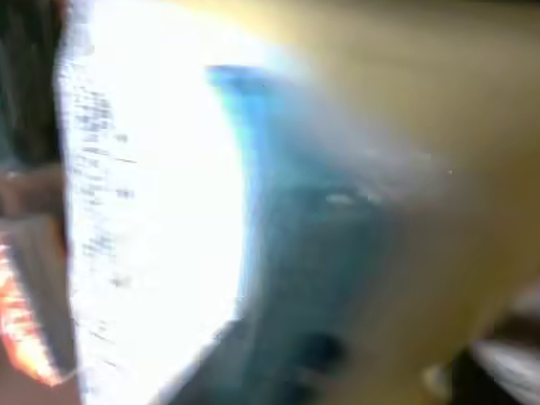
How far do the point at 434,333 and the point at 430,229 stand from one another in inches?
0.91

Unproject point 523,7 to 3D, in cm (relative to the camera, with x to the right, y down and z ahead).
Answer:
(4.3, -3.3, 6.6)

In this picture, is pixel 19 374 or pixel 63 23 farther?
pixel 19 374

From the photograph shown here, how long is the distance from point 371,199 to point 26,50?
0.136 meters

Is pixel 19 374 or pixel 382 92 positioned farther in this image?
pixel 19 374

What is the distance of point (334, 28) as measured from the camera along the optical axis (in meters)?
0.080

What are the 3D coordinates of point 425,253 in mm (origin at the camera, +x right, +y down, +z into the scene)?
(31, 10, 82)

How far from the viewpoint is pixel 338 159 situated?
0.085 metres

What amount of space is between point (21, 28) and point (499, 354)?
0.575 feet

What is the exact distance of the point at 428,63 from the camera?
2.85 inches

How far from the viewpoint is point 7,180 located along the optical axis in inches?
9.38

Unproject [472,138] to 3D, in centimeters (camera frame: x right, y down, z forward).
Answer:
(3.6, -1.1, 7.1)

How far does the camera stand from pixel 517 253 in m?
0.077

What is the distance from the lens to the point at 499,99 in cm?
6.7

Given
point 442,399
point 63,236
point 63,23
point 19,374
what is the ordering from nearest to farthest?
point 442,399 → point 63,23 → point 63,236 → point 19,374

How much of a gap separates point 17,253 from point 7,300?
0.076 feet

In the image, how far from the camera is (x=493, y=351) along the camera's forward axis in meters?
0.090

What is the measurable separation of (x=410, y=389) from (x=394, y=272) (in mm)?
24

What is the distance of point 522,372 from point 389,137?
6.0cm

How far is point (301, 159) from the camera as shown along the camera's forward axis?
9.0 cm

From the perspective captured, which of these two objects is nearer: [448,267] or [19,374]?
[448,267]

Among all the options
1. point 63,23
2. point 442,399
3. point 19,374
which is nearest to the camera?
point 442,399

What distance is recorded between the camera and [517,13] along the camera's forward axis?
0.218 feet
